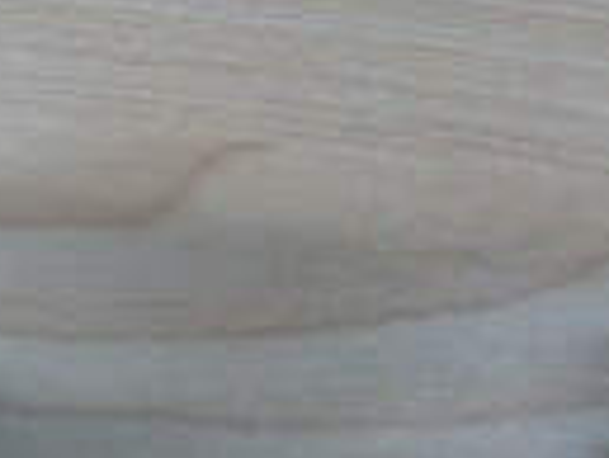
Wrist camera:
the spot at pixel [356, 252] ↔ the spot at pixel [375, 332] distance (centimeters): 1.0
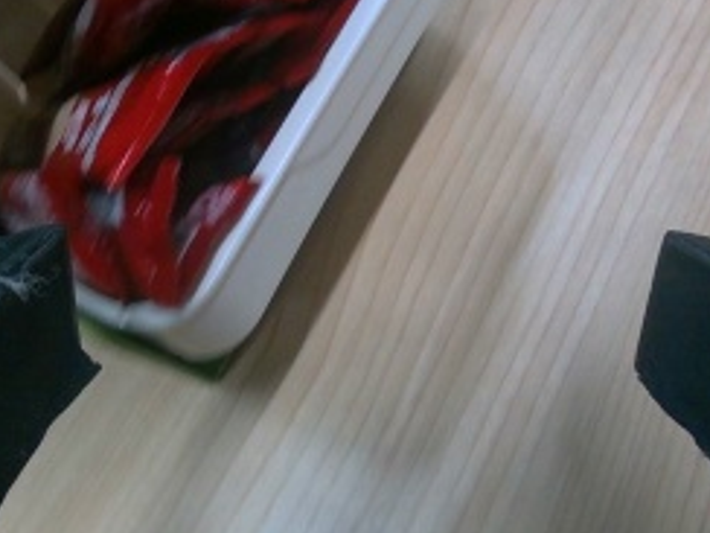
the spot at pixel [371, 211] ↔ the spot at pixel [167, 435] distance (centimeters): 8.9
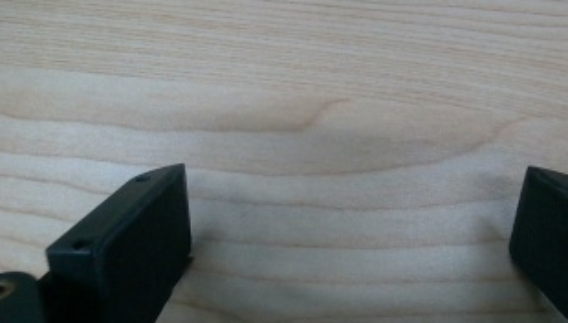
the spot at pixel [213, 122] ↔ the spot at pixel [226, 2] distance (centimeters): 5.2
